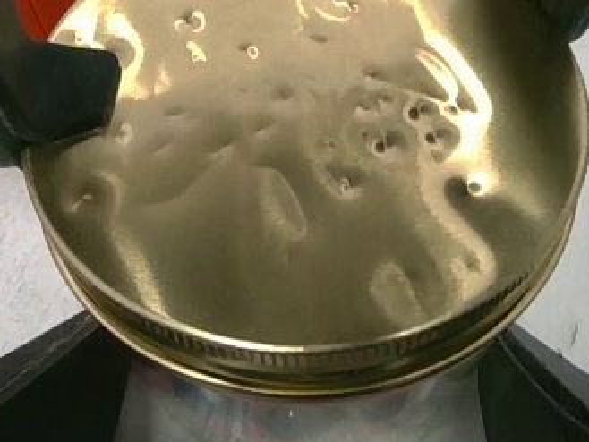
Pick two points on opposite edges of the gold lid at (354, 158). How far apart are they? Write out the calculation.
Physical size: about 6.2 cm
Opposite edges: (116, 102), (571, 210)
Apparent size = sqrt((571 - 116)^2 + (210 - 102)^2) = 468 px
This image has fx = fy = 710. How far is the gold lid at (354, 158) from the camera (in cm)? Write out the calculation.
Depth = focal length * physical size / apparent size = 710 * 6.2 / 468 = 9.4 cm
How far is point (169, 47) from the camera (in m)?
0.101
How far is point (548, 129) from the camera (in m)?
0.095
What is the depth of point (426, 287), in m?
0.085
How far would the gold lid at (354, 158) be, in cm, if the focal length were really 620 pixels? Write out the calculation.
Depth = focal length * physical size / apparent size = 620 * 6.2 / 468 = 8.2 cm
